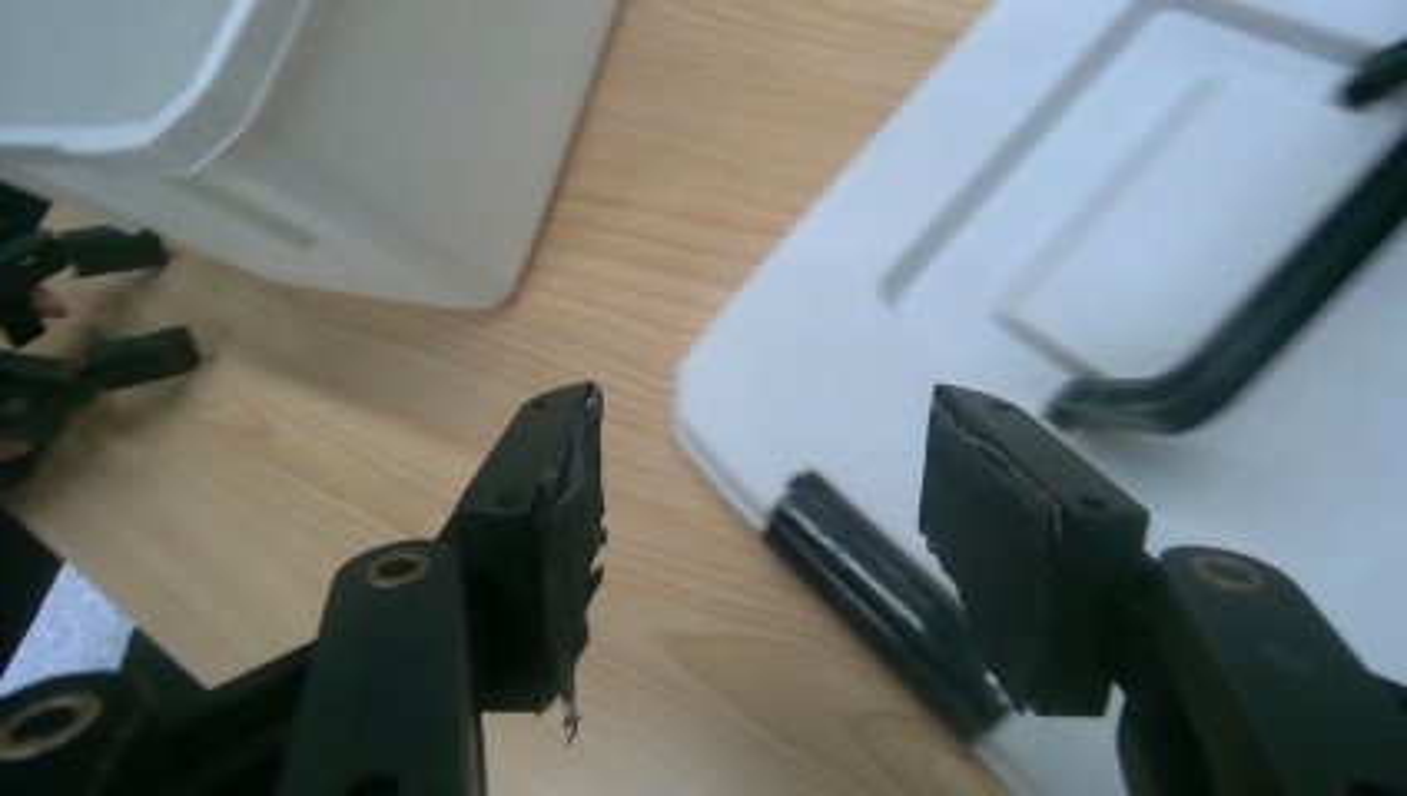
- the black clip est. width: 2.0cm.
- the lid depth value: 18.5cm.
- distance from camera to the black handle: 11.8cm.
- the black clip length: 6.7cm.
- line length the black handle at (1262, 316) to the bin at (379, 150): 21.3cm.
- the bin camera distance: 20.6cm.
